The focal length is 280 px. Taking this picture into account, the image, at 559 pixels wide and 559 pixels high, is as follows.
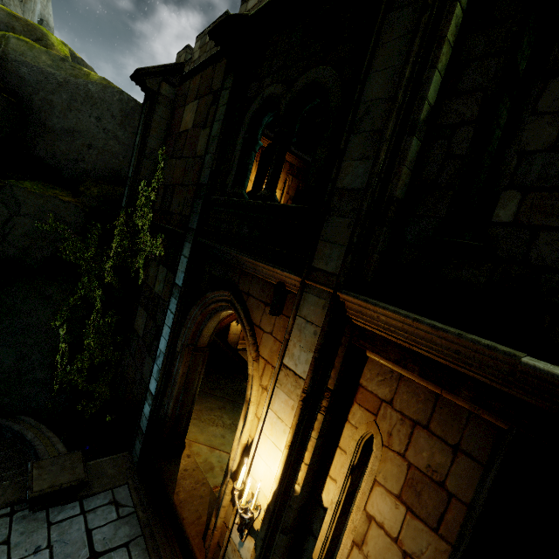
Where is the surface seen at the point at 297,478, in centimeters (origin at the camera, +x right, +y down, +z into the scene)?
(22, 240, 337)

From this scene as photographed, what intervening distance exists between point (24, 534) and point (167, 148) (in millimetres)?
9281

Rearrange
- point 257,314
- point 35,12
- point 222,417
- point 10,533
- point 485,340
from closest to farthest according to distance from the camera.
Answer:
point 485,340 → point 257,314 → point 10,533 → point 222,417 → point 35,12

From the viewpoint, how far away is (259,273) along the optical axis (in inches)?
173

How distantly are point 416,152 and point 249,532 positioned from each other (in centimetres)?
504

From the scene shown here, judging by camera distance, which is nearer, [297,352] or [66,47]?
[297,352]

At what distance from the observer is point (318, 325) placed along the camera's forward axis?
326 cm

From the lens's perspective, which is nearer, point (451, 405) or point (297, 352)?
point (451, 405)

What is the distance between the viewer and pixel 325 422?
3.31m

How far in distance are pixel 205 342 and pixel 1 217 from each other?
8094 millimetres

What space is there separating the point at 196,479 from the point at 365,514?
4.10 meters

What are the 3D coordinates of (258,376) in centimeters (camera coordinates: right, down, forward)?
(-32, 144, 412)

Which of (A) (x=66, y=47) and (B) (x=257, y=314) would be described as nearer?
(B) (x=257, y=314)

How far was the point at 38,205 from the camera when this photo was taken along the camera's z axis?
8891 mm

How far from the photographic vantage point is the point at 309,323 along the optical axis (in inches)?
132

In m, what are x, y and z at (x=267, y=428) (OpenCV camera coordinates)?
(-0.15, 1.93, 3.63)

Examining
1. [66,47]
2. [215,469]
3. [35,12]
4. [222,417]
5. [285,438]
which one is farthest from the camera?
[35,12]

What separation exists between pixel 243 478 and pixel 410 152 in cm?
453

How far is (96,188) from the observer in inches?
389

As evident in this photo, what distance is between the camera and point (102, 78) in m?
9.90

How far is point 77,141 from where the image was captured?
1001 cm

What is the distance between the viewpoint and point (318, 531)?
11.1 ft

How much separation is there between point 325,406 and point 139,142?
909 centimetres
